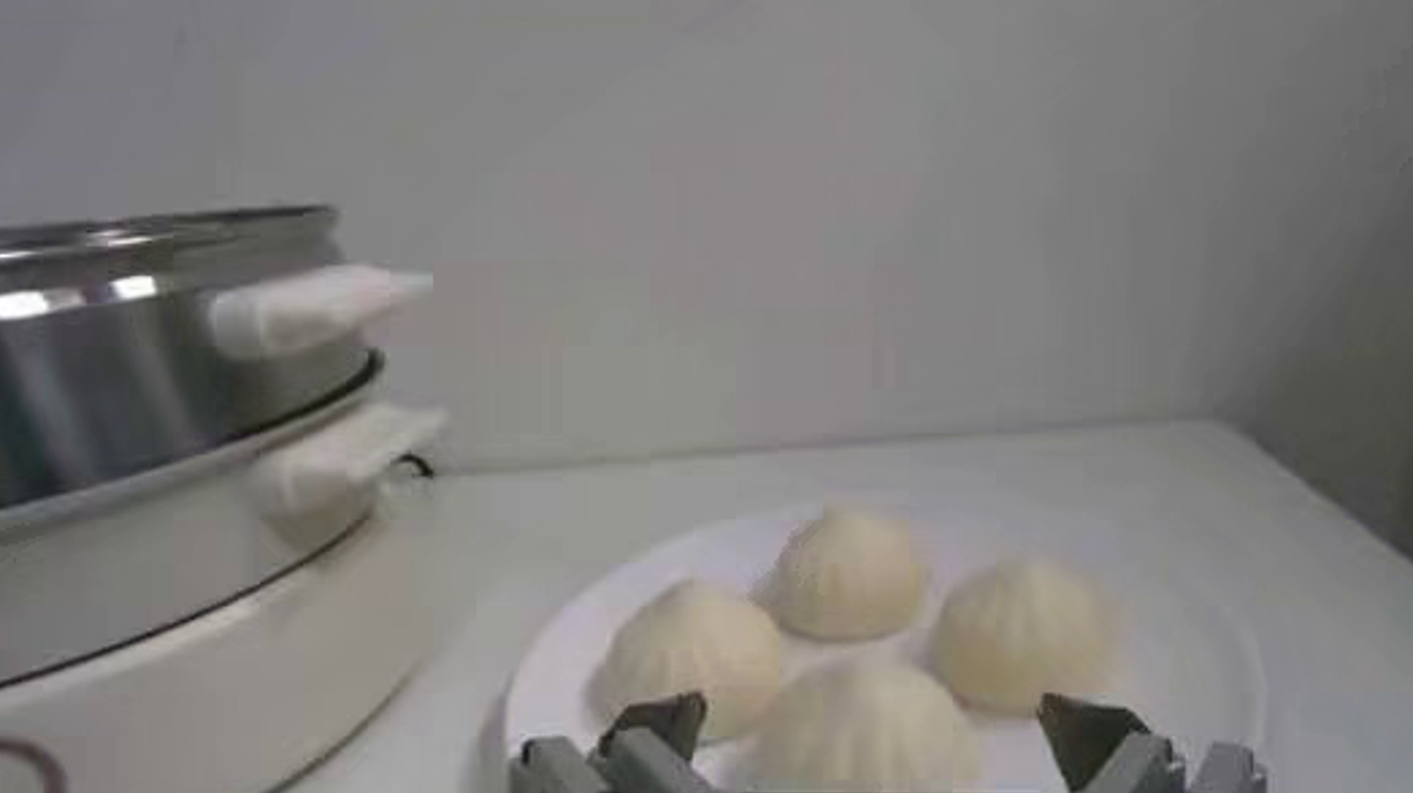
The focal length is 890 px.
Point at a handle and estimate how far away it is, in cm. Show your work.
Pixel: (320, 469)
Edges: (334, 423), (366, 486)
Apparent size = √((366 − 334)² + (486 − 423)²) = 71 px
Actual size ≈ 3.0 cm
Distance from the camera = focal length × actual size ÷ apparent size = 890 × 3.0 ÷ 71 = 37.6 cm
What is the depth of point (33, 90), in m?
0.576
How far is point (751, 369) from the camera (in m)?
0.641
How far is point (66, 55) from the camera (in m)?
0.566
